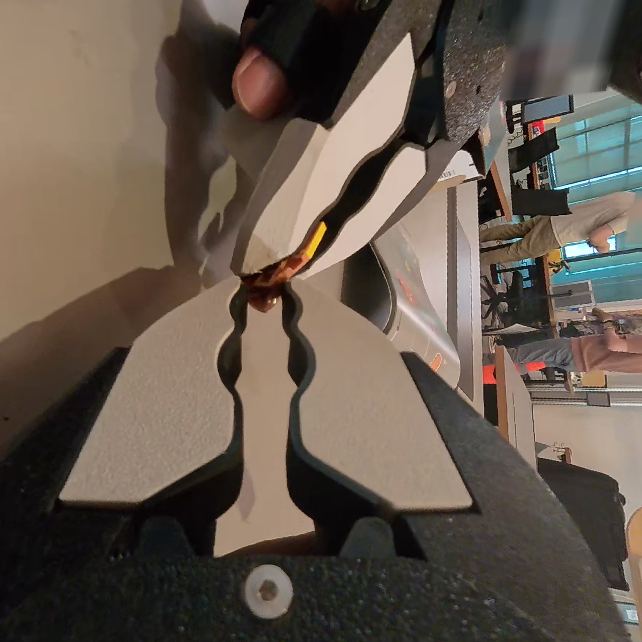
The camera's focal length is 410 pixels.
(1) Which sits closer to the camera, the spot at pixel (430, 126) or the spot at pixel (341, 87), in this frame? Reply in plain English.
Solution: Checking the spot at pixel (430, 126) against the spot at pixel (341, 87), the one with less depth is the spot at pixel (341, 87).
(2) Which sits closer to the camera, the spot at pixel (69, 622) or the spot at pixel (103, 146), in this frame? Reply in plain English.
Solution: Checking the spot at pixel (69, 622) against the spot at pixel (103, 146), the one with less depth is the spot at pixel (69, 622).
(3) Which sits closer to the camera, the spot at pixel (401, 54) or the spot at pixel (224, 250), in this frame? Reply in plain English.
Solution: Checking the spot at pixel (401, 54) against the spot at pixel (224, 250), the one with less depth is the spot at pixel (401, 54).
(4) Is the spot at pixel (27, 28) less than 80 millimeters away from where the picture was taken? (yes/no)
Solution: No.
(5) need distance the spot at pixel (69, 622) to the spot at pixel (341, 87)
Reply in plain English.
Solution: The distance separating the spot at pixel (69, 622) and the spot at pixel (341, 87) is roughly 134 millimeters.
